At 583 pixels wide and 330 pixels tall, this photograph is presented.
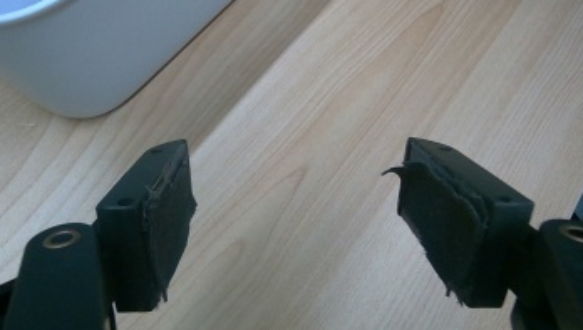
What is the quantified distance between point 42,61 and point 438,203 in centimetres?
14.3

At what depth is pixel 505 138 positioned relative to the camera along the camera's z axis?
206mm

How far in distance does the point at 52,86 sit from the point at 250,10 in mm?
118

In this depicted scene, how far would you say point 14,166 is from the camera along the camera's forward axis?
0.17 meters

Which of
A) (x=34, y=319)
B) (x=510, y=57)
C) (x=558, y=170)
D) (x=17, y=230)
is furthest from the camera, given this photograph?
(x=510, y=57)

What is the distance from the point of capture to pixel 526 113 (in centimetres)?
21.4

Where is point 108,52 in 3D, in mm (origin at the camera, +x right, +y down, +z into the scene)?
(-77, -47, 148)

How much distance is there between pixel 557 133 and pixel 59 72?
0.829 ft

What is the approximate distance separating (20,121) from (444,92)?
0.23 m

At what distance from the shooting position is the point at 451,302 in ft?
0.56

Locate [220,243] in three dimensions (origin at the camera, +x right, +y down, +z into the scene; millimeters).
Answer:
(-34, 37, 169)

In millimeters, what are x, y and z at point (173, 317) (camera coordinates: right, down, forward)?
(-52, 67, 155)

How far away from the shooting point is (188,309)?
0.517ft

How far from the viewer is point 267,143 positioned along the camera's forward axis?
0.618ft

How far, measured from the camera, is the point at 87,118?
18.1 cm

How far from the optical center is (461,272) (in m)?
0.08

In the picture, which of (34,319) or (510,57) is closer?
(34,319)

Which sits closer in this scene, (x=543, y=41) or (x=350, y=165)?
(x=350, y=165)

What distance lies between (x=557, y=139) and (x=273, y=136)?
158 mm

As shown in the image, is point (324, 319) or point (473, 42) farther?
point (473, 42)

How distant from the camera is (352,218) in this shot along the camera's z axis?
0.592 ft

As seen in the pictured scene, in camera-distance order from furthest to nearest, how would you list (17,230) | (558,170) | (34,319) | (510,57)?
(510,57), (558,170), (17,230), (34,319)

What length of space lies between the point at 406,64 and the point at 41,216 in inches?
8.21
